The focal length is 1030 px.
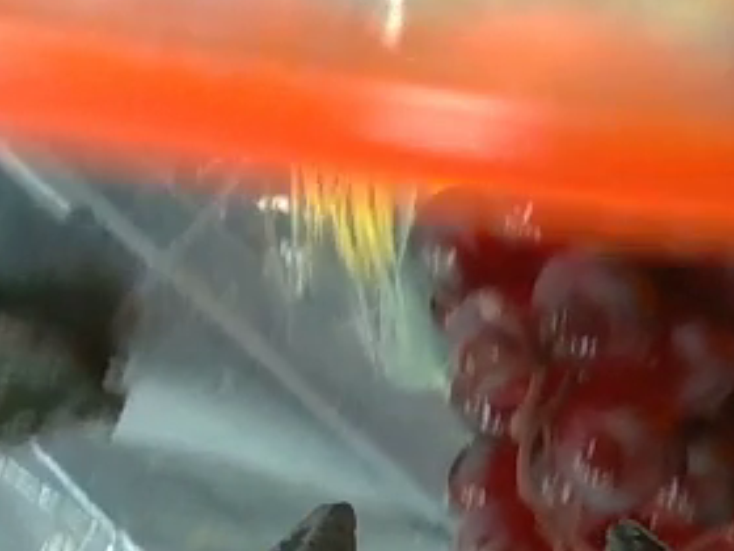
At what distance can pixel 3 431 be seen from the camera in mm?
96

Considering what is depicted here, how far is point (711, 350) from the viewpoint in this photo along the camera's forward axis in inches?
6.62

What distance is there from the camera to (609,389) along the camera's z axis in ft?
0.560

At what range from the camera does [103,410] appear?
0.096m

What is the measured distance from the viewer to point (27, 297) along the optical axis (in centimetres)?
9.0

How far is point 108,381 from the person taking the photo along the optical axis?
0.311ft

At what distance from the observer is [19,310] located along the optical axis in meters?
0.089

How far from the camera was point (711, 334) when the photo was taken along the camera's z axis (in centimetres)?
16.9

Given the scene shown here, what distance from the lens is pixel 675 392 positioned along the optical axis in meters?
0.169
